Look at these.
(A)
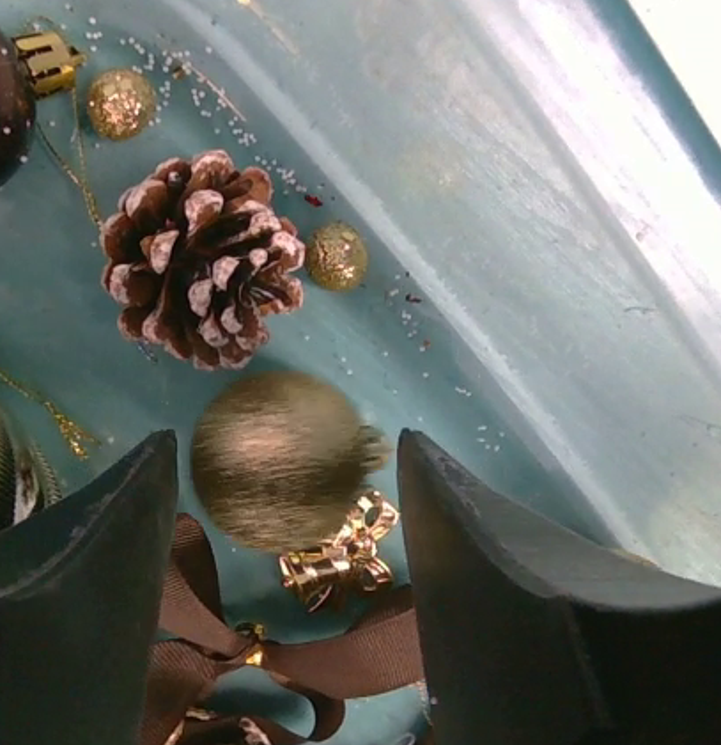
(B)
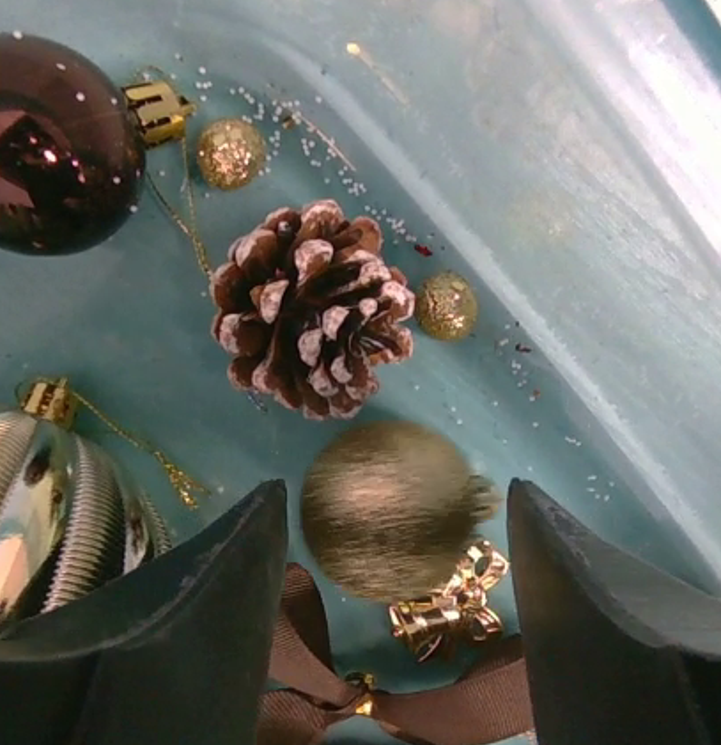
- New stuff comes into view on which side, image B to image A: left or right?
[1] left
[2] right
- [2] right
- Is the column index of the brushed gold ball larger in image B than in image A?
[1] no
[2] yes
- [2] yes
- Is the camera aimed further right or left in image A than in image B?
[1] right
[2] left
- [1] right
